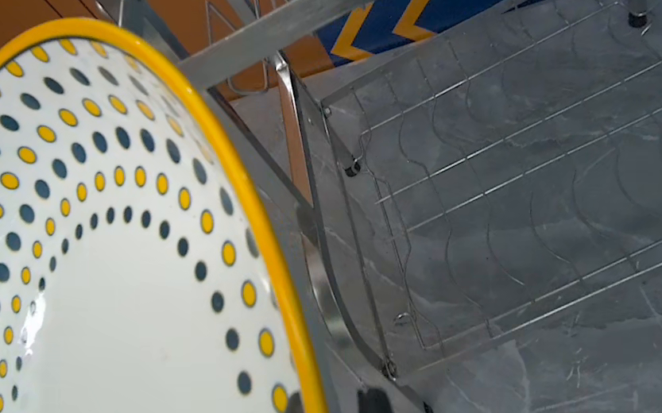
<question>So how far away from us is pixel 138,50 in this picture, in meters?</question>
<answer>about 0.111 m</answer>
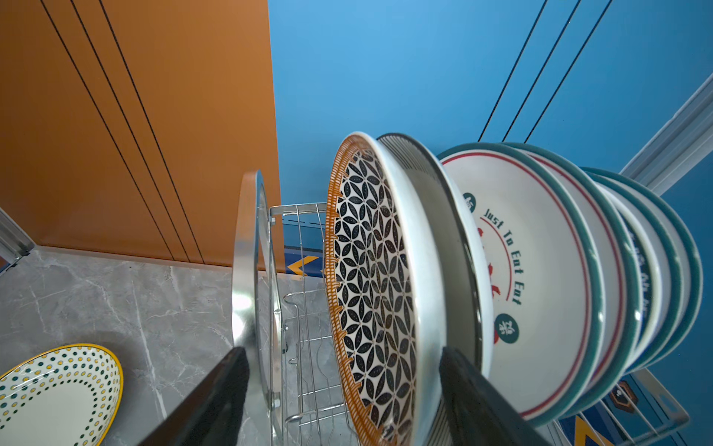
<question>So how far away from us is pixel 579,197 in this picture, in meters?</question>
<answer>about 0.149 m</answer>
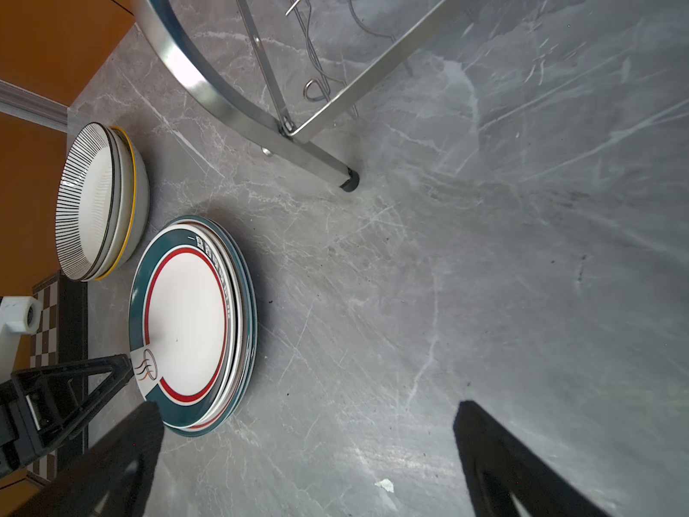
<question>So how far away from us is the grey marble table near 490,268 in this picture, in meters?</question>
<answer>about 0.184 m</answer>
